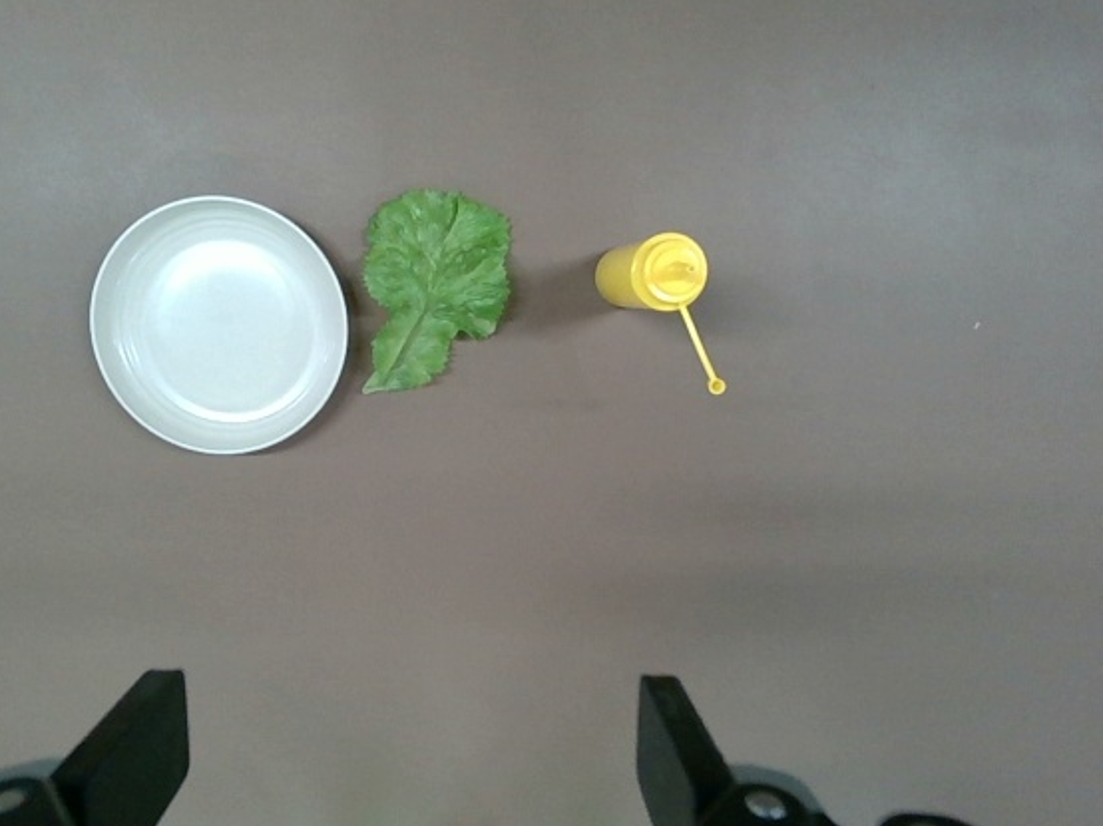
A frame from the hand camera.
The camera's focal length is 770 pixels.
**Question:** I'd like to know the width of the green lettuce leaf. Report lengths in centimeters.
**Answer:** 11 centimetres

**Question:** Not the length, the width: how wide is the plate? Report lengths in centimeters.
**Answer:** 20 centimetres

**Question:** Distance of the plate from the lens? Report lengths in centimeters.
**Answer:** 61 centimetres

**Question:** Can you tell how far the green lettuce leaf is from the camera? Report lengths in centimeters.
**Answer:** 59 centimetres

